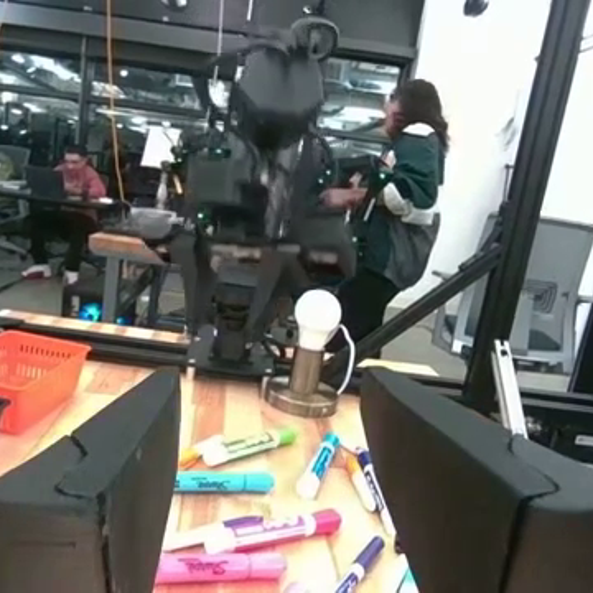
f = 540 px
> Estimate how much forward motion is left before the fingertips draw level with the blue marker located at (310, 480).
roughly 12.6 in
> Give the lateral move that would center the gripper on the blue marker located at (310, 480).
right 2.6 in
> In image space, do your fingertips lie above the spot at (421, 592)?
yes
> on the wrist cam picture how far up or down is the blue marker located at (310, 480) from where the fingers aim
down 10.8 in
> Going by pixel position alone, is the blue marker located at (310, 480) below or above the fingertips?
below
